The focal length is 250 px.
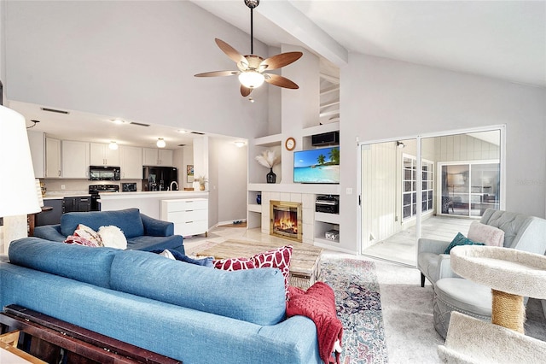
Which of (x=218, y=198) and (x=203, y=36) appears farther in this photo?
(x=218, y=198)

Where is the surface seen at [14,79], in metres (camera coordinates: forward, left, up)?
(3.06, 3.19, 1.27)

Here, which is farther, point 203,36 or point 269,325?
point 203,36

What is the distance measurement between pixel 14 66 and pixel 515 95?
5.90 m

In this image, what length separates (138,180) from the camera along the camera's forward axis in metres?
7.29

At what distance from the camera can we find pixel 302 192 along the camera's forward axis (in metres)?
5.05

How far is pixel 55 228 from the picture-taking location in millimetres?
2943

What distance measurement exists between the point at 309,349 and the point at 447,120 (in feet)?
11.6

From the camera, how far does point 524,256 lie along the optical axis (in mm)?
1237

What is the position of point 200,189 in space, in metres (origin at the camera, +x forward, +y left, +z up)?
(5.64, 1.65, -0.16)

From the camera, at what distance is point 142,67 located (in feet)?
13.9

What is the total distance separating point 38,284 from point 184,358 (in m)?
0.87

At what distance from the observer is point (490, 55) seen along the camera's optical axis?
7.79 feet

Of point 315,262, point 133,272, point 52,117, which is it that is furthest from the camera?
point 52,117

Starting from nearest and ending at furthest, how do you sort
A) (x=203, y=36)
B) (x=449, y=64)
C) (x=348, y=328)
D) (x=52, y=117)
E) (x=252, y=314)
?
1. (x=252, y=314)
2. (x=348, y=328)
3. (x=449, y=64)
4. (x=52, y=117)
5. (x=203, y=36)

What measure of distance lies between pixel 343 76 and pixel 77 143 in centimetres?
628

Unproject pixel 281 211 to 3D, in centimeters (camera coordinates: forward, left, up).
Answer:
(556, -20, -66)

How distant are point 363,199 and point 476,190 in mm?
1529

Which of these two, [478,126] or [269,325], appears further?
[478,126]

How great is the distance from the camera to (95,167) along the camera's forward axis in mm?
6277

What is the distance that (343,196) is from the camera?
4.43 m

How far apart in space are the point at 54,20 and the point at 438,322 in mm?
5531

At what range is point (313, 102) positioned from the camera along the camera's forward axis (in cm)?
553
